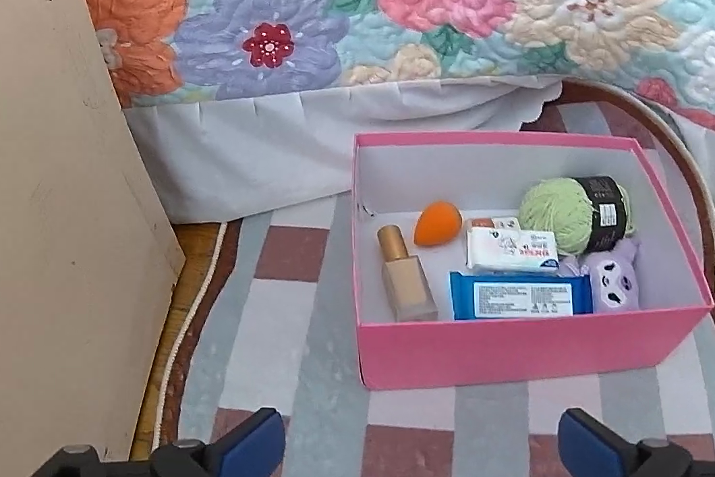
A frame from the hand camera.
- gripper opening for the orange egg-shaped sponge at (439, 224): 2 inches
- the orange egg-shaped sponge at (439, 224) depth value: 19 inches
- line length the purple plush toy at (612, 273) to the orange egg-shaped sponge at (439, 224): 7 inches
